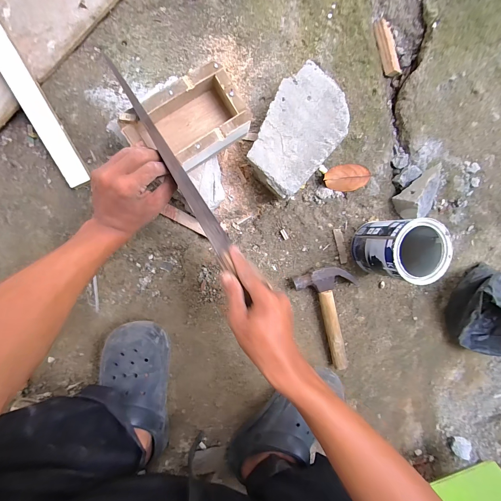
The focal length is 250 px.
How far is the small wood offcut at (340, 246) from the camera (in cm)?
53.1
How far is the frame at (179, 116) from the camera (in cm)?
37.0
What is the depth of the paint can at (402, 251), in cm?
48.0
